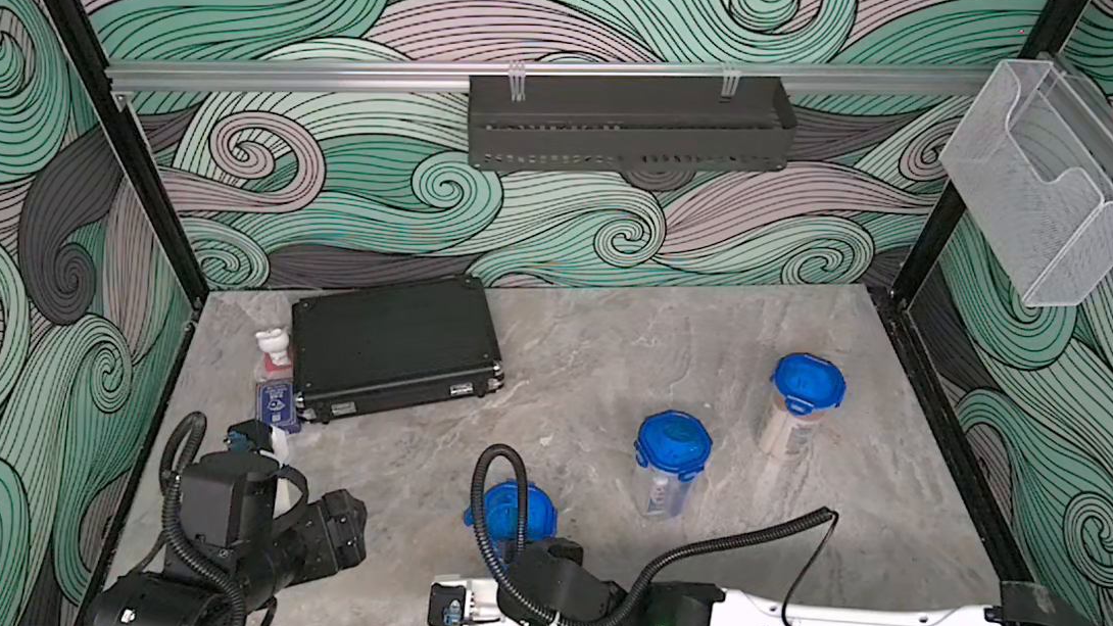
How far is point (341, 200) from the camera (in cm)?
115.4
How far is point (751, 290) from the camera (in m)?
1.248
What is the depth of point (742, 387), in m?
1.117
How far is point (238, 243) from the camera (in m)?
1.208
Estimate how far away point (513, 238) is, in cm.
119.7
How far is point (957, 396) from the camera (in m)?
1.146
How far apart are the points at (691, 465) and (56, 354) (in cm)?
77.7
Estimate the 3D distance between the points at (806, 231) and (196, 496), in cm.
100.7
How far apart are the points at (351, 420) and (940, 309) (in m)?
0.936
